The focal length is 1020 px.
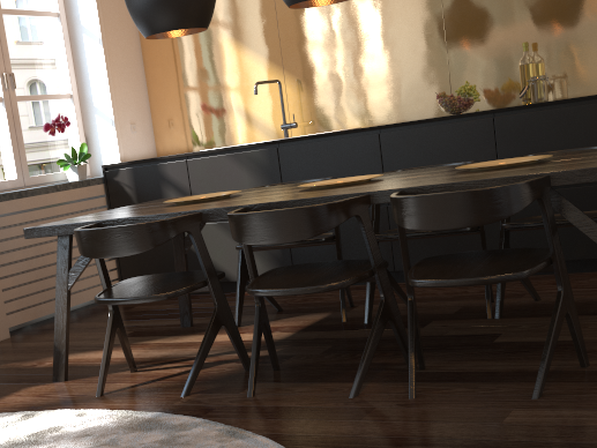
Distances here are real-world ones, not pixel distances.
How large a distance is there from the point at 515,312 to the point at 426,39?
226cm

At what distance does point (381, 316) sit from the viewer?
3643 mm

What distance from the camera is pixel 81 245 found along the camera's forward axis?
3854 millimetres

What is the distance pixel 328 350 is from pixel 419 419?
1184mm

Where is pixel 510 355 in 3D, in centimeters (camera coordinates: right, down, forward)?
(78, 49, 384)

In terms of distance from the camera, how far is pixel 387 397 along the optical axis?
3.44 m

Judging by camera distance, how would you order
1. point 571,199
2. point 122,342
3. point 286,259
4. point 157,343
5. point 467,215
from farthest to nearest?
point 286,259, point 571,199, point 157,343, point 122,342, point 467,215

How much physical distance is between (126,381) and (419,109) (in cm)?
297

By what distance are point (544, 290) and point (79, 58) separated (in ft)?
11.4

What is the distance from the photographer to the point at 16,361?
4.91 m

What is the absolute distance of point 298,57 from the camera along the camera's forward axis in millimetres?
6678

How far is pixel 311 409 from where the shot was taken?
3407 millimetres

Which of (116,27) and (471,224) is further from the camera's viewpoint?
(116,27)

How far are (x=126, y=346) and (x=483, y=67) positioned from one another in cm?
299

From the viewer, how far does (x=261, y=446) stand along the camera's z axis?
119 inches

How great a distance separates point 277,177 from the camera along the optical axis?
607 cm

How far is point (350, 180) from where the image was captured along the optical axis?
4397 millimetres

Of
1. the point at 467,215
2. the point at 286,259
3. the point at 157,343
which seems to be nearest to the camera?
the point at 467,215

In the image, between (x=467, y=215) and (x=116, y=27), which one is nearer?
(x=467, y=215)

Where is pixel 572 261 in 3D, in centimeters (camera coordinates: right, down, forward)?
(141, 20, 546)

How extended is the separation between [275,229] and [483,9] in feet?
10.4

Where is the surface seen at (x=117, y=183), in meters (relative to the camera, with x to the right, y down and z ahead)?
(-1.17, -0.27, 6.56)

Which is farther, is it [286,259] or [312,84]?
[312,84]
